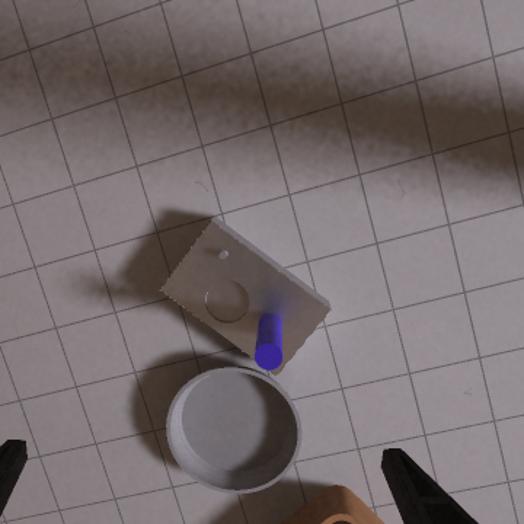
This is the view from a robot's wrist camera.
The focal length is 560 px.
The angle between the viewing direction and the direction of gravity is 11 deg.
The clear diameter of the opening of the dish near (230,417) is 7.6 cm.
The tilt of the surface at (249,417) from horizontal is 0 deg.
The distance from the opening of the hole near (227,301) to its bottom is 0.4 cm.
